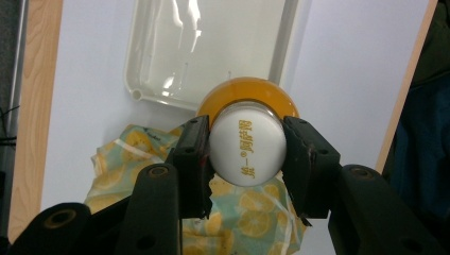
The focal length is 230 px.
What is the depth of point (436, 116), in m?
0.342
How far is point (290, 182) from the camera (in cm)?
9.2
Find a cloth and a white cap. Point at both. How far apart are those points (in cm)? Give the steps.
Cloth: pixel (254, 225), depth ≈ 32.0 cm
White cap: pixel (247, 140), depth ≈ 9.2 cm
Difference across the image ≈ 13.5 cm
Depth difference = 32.0 − 9.2 = 22.8 cm
Total distance = √(difference across the image² + depth difference²) = √(13.5² + 22.8²) = 26.5 cm
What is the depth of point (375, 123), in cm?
31.6
